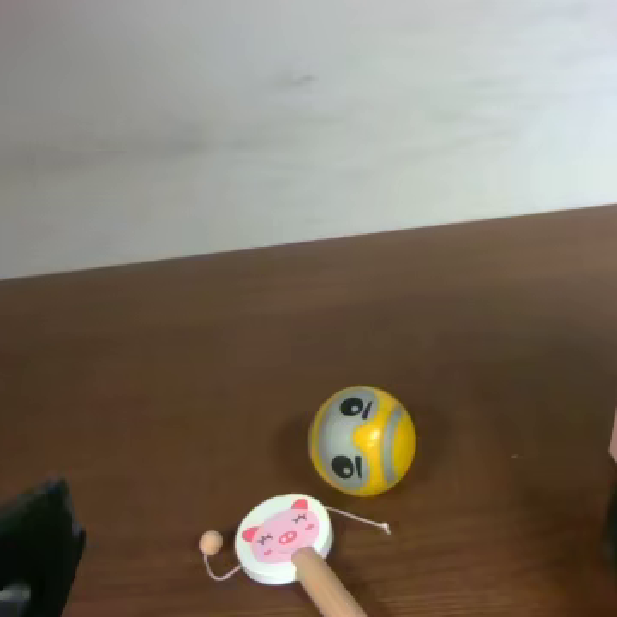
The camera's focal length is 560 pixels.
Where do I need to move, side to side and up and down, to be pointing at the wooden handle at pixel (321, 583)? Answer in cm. That's 1.2 cm left and 15.3 cm down.
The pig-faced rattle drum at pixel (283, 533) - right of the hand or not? No
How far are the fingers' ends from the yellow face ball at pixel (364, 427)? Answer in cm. I'd put it at 18.8 cm.
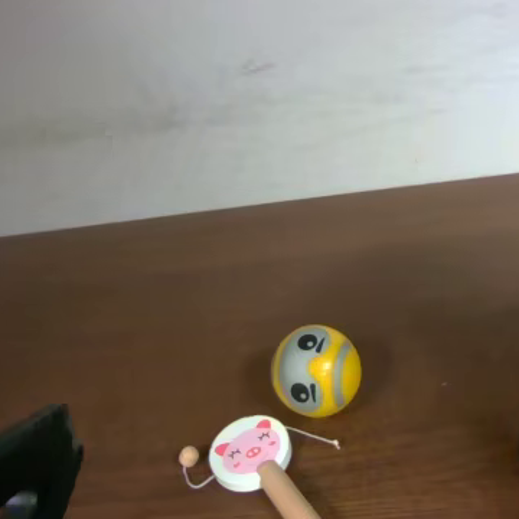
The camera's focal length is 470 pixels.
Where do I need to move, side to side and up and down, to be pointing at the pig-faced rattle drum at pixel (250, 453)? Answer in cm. That's 3.2 cm left and 15.4 cm down.
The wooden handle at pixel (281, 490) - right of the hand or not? No
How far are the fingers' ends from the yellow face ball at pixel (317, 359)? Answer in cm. I'd put it at 18.8 cm.
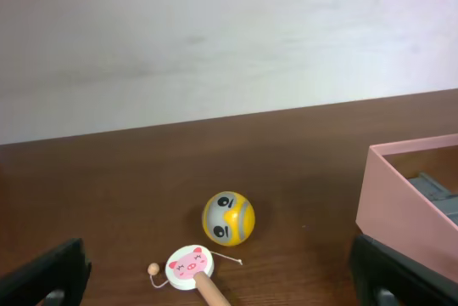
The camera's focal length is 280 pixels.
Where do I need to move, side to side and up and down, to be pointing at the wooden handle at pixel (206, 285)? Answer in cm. That's 1.4 cm left and 15.2 cm down.
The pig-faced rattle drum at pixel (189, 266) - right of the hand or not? No
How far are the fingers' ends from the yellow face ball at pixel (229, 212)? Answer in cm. I'd put it at 18.8 cm.
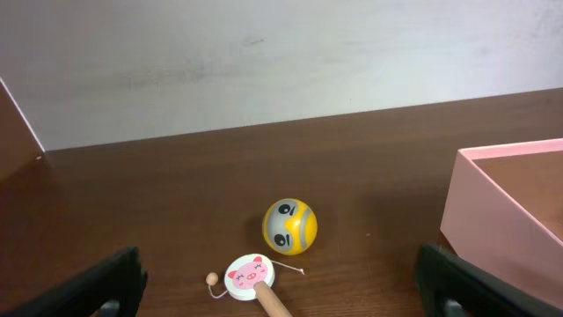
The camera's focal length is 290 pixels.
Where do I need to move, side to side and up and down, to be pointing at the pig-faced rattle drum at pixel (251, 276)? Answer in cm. That's 3.1 cm left and 15.4 cm down.
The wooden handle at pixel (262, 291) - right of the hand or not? No
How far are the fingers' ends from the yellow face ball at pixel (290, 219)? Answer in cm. I'd put it at 18.8 cm.
